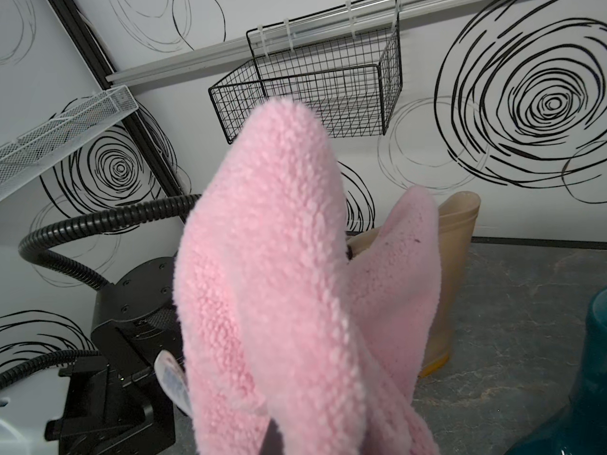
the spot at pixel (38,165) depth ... 0.620 m.
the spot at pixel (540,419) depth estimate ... 0.406 m.
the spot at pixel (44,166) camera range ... 0.611 m.
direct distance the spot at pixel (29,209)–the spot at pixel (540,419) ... 0.949 m.
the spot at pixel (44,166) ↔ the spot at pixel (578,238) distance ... 1.014 m.
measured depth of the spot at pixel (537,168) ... 0.563 m.
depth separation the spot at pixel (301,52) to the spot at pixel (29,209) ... 0.103 m.
